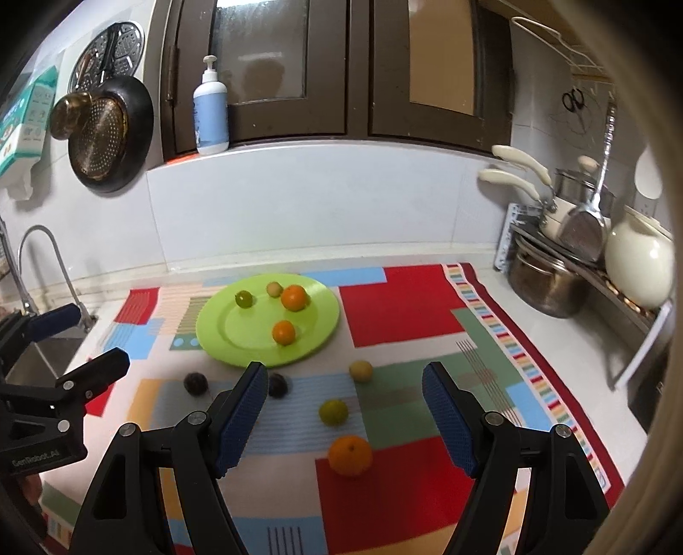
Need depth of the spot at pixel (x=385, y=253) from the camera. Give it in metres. Maybe 0.488 metres.
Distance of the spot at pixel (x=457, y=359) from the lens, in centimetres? 32.2 centimetres from the camera.
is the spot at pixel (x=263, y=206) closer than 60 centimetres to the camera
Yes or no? Yes.
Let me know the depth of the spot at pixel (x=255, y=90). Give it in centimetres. It's roughly 35.6 centimetres from the lens.
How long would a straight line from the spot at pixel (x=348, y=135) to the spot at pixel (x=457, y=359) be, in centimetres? Looks like 42.0 centimetres.
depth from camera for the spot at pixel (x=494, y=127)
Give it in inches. About 17.2 inches.
